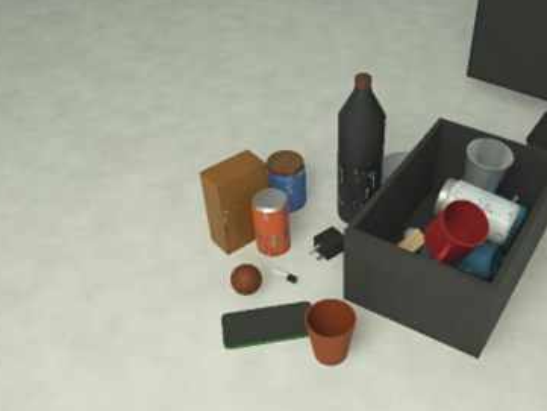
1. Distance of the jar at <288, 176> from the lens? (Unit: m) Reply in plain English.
I'd estimate 1.29 meters.
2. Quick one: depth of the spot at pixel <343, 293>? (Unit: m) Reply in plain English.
1.16 meters from the camera.
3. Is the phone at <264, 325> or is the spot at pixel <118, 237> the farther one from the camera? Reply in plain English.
The spot at pixel <118, 237>.
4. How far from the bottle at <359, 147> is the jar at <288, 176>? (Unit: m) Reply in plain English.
Estimated: 0.17 meters.
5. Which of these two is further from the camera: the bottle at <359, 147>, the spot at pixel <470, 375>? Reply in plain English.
I think the bottle at <359, 147>.
